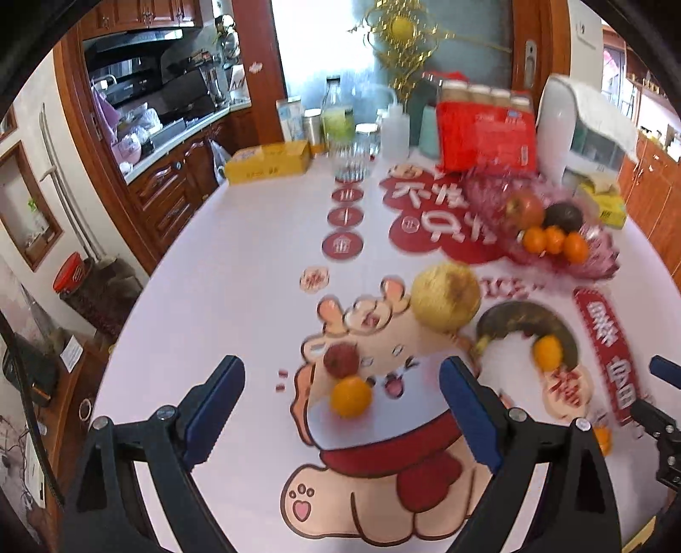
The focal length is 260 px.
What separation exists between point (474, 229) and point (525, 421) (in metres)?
0.349

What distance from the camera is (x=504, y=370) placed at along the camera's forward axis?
0.211 meters

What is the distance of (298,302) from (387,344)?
0.359ft

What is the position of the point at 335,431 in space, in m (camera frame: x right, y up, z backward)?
(-0.003, -0.120, -0.197)

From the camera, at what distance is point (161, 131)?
1.012 metres

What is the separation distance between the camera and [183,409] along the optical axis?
6.9 centimetres

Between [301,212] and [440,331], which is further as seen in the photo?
[301,212]

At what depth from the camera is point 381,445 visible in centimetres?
18.4

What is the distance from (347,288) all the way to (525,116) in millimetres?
572

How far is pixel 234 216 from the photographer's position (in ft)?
1.403

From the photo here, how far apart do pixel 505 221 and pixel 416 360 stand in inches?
9.76

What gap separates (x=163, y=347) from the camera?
10.32 inches

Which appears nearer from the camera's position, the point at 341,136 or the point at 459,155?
the point at 459,155

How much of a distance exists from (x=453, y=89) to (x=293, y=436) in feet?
1.942

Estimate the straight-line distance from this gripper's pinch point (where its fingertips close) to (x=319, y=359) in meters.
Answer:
0.118

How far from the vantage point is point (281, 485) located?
166 millimetres

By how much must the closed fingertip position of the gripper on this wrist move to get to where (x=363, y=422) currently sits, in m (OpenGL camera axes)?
(0.021, -0.078, -0.069)

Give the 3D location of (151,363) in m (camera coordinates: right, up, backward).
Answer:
(-0.227, -0.091, -0.248)

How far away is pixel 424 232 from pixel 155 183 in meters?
1.326

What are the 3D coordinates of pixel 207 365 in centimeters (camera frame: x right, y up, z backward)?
(-13.9, -8.1, -24.5)

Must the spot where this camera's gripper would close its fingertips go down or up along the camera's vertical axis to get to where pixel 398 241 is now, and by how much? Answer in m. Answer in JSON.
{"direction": "up", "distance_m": 0.098}

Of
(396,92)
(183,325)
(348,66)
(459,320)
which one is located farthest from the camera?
(396,92)

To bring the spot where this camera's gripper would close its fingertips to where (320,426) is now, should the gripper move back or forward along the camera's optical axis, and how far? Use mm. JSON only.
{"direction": "forward", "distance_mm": 70}

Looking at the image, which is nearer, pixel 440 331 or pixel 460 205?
pixel 440 331

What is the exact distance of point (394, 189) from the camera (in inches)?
17.18

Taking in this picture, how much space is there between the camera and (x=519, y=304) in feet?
0.732

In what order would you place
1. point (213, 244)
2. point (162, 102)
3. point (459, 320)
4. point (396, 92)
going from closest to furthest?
point (459, 320), point (213, 244), point (396, 92), point (162, 102)
